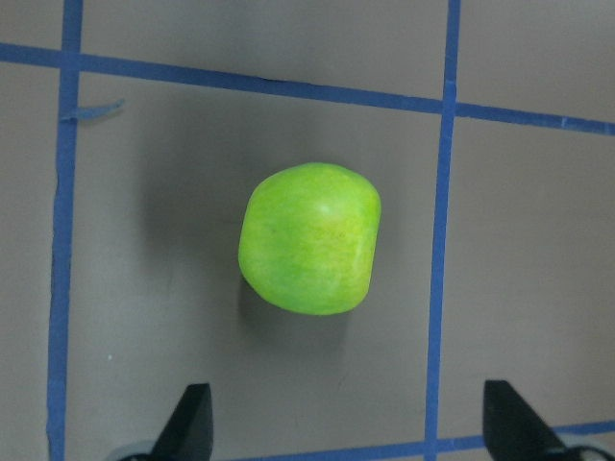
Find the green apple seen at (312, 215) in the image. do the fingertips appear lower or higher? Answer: Lower
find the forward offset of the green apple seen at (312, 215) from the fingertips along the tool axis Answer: About 5.8 centimeters
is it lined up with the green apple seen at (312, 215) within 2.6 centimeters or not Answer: Nope
